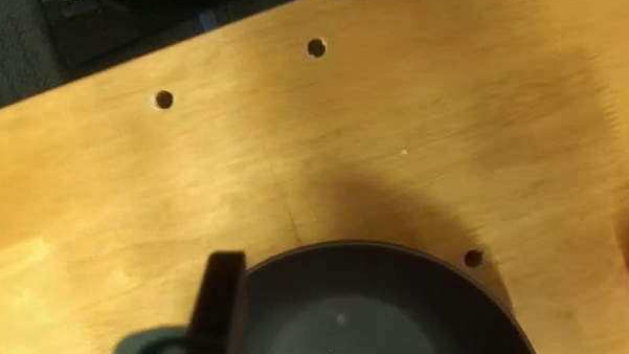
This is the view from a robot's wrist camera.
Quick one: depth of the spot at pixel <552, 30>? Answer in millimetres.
around 380 mm
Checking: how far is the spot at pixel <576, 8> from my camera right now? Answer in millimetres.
around 378 mm
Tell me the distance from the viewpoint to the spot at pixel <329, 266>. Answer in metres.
around 0.361 m
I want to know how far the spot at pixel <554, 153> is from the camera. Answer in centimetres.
around 38.5 cm
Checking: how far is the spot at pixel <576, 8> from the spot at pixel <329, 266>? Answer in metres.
around 0.174 m
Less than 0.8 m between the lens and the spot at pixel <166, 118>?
yep
